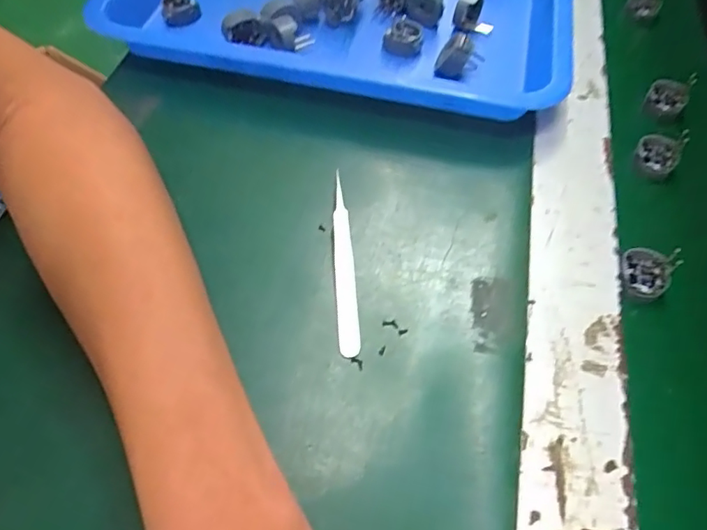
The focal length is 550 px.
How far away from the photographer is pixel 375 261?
0.298 m

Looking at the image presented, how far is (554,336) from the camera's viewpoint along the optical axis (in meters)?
0.274

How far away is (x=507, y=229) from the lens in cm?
30.9

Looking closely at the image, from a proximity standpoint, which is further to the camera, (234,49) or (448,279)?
(234,49)

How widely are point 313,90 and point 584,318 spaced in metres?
0.229

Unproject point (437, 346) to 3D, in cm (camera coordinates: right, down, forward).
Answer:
(4.1, 4.0, 26.7)

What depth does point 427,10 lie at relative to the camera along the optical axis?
1.409 feet

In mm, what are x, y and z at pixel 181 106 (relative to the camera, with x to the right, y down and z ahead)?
(-119, -109, 375)

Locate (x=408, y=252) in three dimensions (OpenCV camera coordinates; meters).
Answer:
(0.030, -0.007, 0.301)

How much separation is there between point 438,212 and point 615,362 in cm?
12.4

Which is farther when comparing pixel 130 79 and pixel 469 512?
pixel 130 79

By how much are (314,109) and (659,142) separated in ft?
0.741

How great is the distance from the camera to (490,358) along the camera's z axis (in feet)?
0.856

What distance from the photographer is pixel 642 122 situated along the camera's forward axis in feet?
1.266

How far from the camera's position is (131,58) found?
15.54 inches

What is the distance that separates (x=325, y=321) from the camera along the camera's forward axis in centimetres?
27.5

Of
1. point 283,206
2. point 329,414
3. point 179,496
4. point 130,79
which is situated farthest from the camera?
point 130,79

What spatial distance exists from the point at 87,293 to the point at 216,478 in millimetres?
92

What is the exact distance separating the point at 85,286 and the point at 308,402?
10.8 centimetres

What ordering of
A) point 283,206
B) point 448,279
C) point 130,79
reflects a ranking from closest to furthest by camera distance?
point 448,279 < point 283,206 < point 130,79

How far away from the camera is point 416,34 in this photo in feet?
1.334

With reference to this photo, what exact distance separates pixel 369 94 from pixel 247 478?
0.267m

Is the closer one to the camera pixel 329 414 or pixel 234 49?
pixel 329 414
